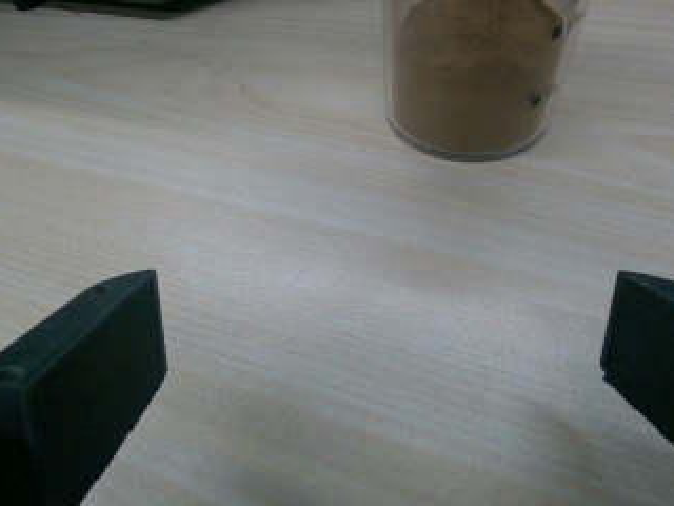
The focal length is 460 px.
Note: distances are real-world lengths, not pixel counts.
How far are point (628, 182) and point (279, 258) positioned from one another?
16.4cm

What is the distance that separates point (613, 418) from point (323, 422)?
95 millimetres

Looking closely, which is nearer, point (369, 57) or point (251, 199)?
point (251, 199)

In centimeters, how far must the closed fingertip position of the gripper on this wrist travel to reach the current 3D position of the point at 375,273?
7.8

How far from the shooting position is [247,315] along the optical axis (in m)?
0.18

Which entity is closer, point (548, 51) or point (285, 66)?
point (548, 51)

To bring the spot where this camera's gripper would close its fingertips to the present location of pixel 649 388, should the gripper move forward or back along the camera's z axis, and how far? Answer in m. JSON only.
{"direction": "back", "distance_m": 0.027}

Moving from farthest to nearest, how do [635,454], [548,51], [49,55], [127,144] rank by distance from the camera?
[49,55] > [127,144] > [548,51] > [635,454]

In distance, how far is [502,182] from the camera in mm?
216

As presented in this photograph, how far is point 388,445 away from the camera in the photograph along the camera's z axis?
0.15 metres

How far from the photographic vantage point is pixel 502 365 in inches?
6.31

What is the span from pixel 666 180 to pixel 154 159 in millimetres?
255

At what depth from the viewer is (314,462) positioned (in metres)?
0.15

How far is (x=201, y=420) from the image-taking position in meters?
0.16

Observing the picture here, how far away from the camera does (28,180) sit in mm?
248

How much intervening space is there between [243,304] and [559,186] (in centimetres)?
15.2

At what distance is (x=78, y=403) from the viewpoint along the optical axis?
0.214ft

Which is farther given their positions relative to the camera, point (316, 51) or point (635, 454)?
point (316, 51)

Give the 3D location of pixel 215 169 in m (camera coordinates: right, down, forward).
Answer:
(-0.063, -0.043, 0.239)

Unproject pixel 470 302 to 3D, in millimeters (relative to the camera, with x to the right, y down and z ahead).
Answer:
(52, 19, 177)

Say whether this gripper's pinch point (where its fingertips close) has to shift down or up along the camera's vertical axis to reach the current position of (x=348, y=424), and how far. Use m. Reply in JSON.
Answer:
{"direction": "down", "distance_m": 0.049}

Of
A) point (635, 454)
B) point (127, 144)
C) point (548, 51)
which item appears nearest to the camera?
point (635, 454)

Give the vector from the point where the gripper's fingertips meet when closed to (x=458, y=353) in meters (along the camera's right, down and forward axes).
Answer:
(0.034, 0.028, 0.053)

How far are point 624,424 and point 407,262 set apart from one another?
93 millimetres

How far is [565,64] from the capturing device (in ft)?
0.67

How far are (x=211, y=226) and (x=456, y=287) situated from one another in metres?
0.11

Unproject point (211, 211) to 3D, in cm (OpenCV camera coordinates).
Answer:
(-6.0, -2.0, 22.0)
